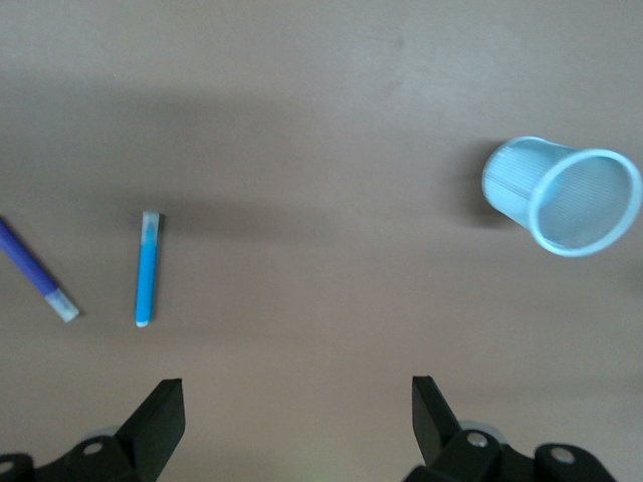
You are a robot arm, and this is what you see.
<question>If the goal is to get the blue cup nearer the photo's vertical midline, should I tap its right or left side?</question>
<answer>right</answer>
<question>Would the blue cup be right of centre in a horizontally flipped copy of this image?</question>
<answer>no</answer>
